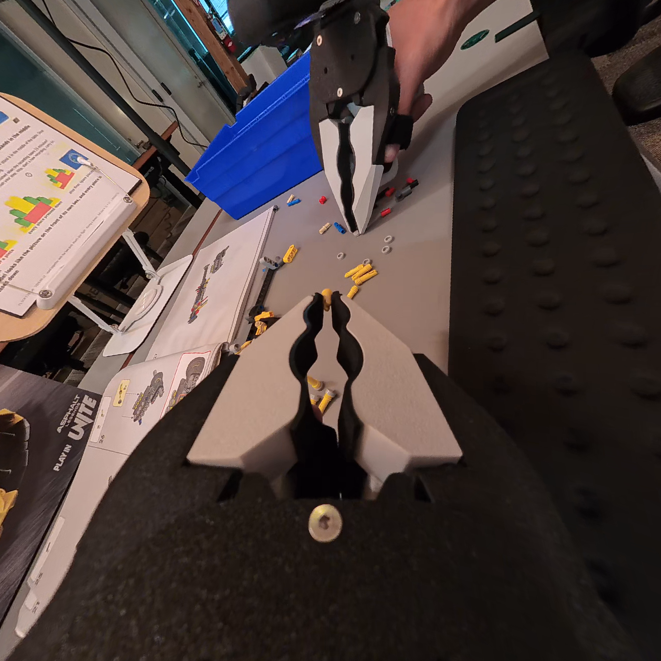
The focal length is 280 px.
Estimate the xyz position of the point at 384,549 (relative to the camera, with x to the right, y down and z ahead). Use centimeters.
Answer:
(0.9, 3.7, 4.7)

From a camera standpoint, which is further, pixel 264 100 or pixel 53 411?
pixel 264 100

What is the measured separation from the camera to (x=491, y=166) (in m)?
0.21

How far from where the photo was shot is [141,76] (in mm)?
3842

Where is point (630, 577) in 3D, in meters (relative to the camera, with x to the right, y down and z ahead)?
(0.090, 0.074, 0.084)

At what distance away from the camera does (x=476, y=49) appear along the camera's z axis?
1.187 ft

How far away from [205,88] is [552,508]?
6719 millimetres

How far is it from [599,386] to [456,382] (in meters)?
0.05

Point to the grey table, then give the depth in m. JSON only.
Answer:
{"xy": [404, 322], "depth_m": 0.203}

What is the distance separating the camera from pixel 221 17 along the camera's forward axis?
448.3 cm

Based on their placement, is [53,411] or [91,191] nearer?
[53,411]

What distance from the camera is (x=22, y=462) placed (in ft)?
1.04

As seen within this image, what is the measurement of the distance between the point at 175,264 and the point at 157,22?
20.456 feet

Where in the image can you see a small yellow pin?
[326, 294]

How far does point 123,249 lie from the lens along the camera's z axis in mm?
2140

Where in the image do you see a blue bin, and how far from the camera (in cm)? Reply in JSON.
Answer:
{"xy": [264, 150], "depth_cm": 40.9}

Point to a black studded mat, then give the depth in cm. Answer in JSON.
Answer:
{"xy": [554, 286], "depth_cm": 13.9}

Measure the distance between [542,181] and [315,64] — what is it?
0.21 m

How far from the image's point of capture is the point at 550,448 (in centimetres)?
10.8

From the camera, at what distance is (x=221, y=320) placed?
347 mm

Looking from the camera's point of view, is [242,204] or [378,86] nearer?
[378,86]
